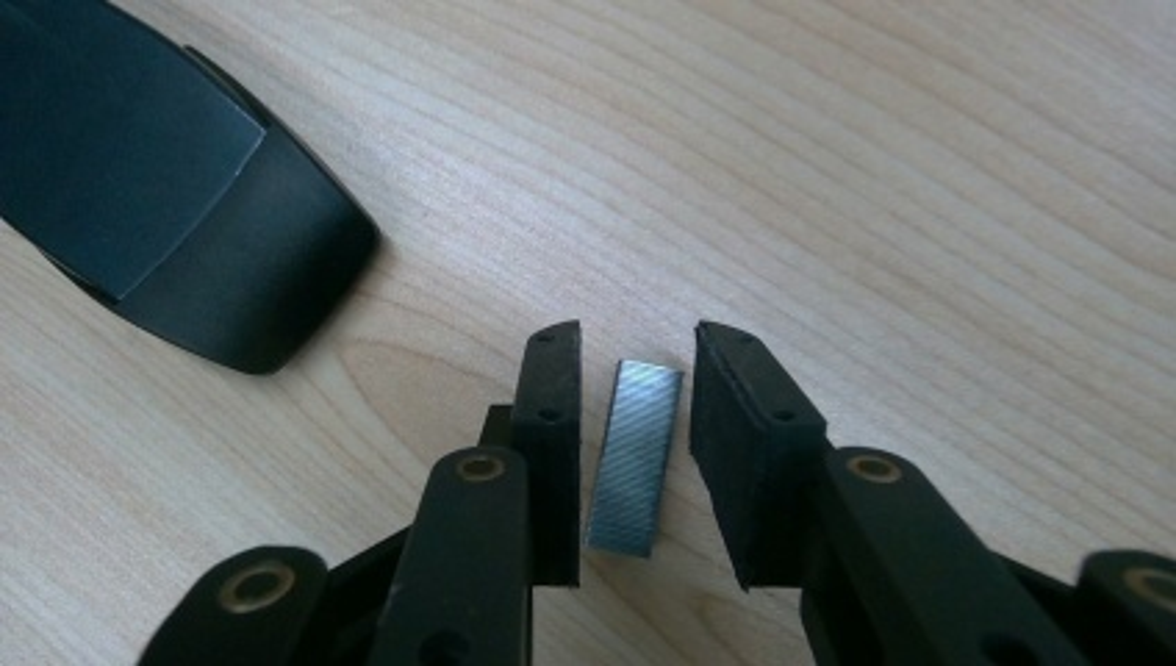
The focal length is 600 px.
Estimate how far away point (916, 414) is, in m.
0.12
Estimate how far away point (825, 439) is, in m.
0.07
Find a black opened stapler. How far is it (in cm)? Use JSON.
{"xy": [167, 178], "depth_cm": 11.4}
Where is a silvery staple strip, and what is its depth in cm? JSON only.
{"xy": [633, 456], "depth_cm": 10.4}
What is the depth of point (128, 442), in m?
0.12
